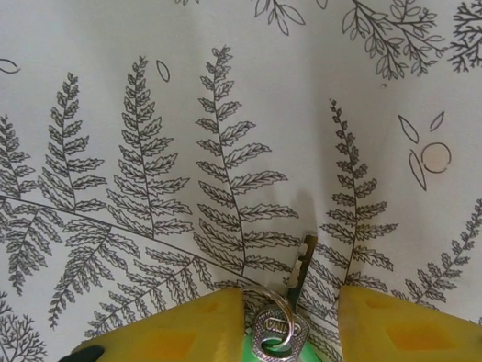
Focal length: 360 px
How far is the key at x=271, y=326 laterally from where the fingertips are? Answer in cm. Answer in a sentence. I need to move sideways to line up with the key at x=271, y=326, and the move is 0.5 cm left.
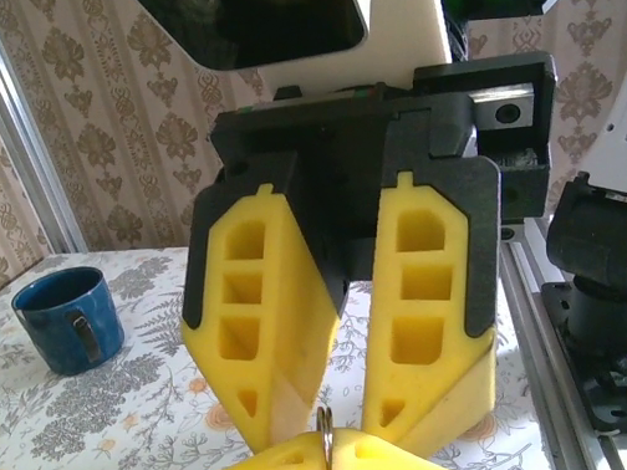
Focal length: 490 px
How far is the blue mug laterally from where the fingertips are? Answer in cm. Answer in a sentence. I need to move sideways to line up with the blue mug, and the move is 24.8 cm left.
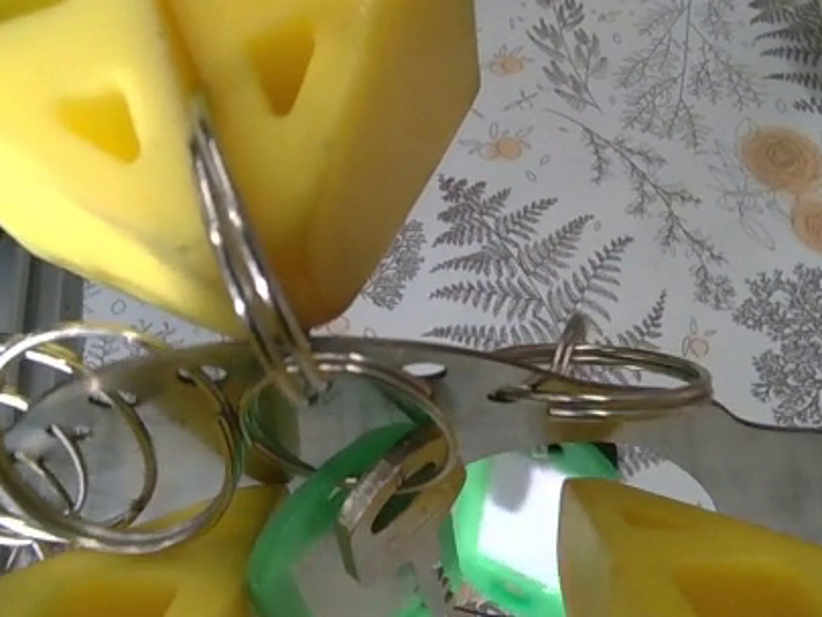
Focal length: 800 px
How far is the key at x=392, y=532 laterally from where the fingertips are? Answer in cm. Answer in a sentence. I need to move sideways to line up with the key at x=392, y=532, and the move is 0.4 cm left.
